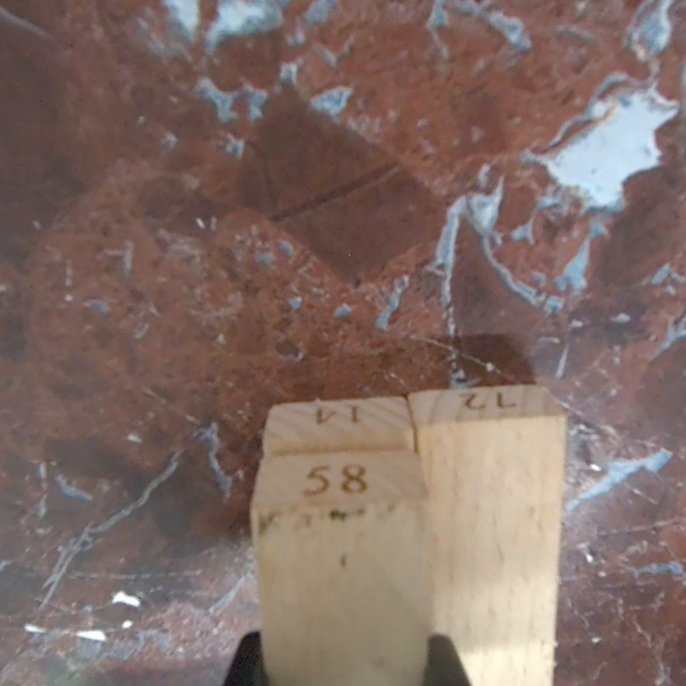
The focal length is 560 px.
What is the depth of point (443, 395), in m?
0.098
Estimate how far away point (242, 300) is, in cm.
9.8
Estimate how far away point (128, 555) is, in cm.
11.1
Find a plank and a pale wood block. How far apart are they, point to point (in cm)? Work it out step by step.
Plank: pixel (338, 506), depth ≈ 7.5 cm
Pale wood block: pixel (355, 424), depth ≈ 9.4 cm
Difference across the image ≈ 0.8 cm
Depth difference = 9.4 - 7.5 = 1.9 cm
Distance = √(difference across the image² + depth difference²) = √(0.8² + 1.9²) = 2.1 cm
